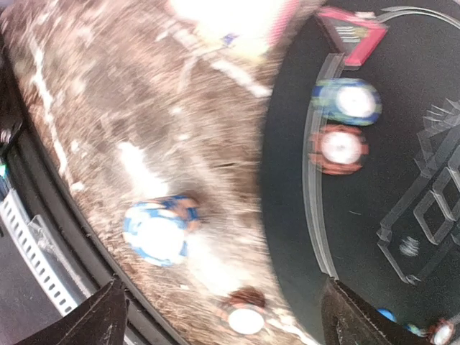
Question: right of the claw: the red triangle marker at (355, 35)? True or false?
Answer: True.

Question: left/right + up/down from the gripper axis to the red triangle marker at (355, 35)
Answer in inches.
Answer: right: 4.9, then up: 4.9

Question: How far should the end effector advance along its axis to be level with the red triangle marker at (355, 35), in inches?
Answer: 6.5

